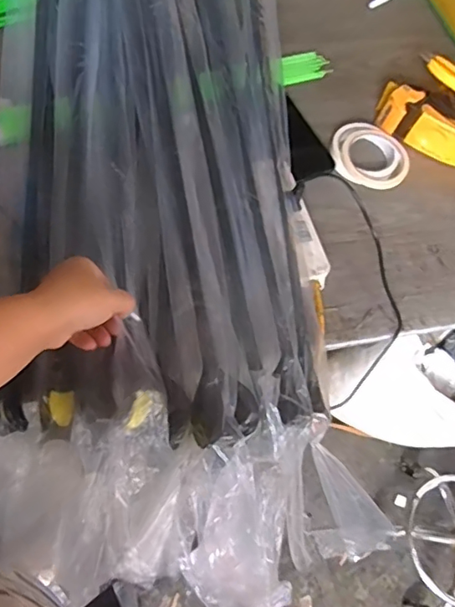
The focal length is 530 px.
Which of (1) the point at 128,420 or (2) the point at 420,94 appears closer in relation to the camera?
(1) the point at 128,420

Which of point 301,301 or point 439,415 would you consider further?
point 439,415

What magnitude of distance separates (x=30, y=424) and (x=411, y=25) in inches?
32.85

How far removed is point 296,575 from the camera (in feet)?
4.03

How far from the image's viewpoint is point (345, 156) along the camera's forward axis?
734mm

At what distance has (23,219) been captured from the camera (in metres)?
0.58

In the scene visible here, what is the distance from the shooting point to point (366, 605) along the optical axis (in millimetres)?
1240

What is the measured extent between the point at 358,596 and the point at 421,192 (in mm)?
935

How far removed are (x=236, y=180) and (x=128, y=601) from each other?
944 mm

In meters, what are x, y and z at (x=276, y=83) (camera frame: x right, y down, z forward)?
(0.064, -0.293, 0.726)

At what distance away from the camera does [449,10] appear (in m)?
0.91

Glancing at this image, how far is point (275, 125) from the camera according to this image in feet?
2.26

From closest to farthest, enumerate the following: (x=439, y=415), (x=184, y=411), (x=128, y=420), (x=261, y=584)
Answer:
(x=128, y=420)
(x=184, y=411)
(x=439, y=415)
(x=261, y=584)

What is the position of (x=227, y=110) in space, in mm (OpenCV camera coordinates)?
(0, -244, 688)

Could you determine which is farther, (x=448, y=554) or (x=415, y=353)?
(x=448, y=554)

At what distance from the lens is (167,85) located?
0.67 meters

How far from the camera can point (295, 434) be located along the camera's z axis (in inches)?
20.42

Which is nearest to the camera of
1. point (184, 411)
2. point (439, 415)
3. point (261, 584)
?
point (184, 411)

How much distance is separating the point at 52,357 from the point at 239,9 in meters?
0.60

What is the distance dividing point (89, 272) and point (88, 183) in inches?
6.83

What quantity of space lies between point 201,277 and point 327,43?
0.51 metres

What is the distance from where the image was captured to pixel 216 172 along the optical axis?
629 mm

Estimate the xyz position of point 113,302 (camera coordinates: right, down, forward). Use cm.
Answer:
(-9.7, -0.1, 44.5)
